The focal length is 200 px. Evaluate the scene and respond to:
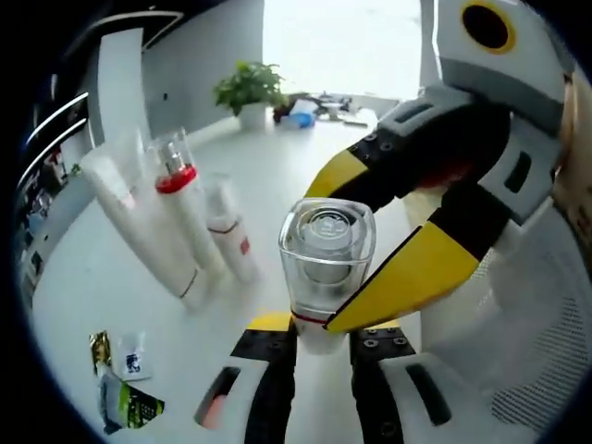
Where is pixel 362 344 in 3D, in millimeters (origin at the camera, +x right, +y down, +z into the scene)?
(20, 50, 72)

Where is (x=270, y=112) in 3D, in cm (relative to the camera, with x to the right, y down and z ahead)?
(-23.7, -61.4, 89.5)

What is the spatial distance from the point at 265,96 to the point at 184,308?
2.827 feet

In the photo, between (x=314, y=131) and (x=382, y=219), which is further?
(x=314, y=131)

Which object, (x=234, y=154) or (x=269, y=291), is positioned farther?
(x=234, y=154)

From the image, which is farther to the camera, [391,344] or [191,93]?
[191,93]

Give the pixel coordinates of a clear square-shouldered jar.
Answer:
(324, 268)

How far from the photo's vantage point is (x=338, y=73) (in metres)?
1.596

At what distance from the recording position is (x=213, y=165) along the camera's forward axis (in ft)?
1.579

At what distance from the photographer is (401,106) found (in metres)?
0.080

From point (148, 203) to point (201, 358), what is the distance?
148 mm

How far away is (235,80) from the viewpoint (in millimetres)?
636

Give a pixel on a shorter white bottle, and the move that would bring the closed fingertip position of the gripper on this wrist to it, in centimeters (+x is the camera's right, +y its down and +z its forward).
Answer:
(228, 240), offset (-7.1, -3.9, 3.1)

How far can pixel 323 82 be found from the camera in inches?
66.52

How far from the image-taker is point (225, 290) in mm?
196

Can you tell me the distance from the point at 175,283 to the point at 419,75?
8.087 feet

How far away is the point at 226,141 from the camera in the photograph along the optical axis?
68.3 cm

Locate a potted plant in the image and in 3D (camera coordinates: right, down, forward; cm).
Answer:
(242,91), at (-31.5, -59.7, 66.1)

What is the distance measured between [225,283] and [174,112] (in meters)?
3.068

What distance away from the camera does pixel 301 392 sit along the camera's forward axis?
4.72 inches
